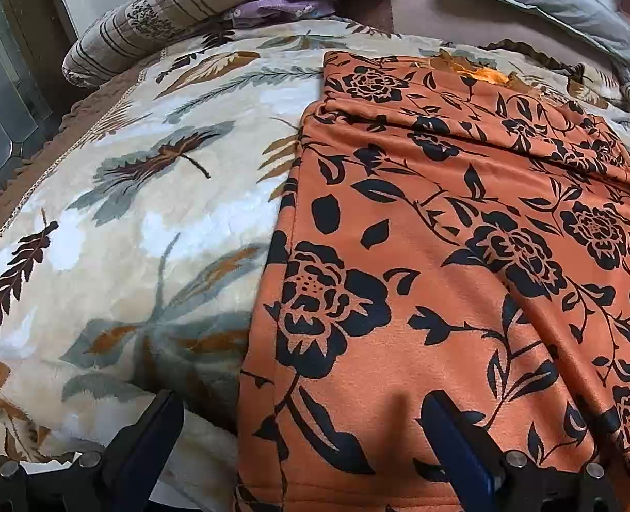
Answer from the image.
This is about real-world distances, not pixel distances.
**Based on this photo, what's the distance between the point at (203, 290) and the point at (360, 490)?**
123 millimeters

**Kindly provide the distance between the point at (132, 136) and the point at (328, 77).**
232 millimeters

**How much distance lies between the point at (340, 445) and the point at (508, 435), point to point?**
81 millimeters

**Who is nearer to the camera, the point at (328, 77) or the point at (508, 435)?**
the point at (508, 435)

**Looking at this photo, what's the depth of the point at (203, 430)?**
114 millimeters

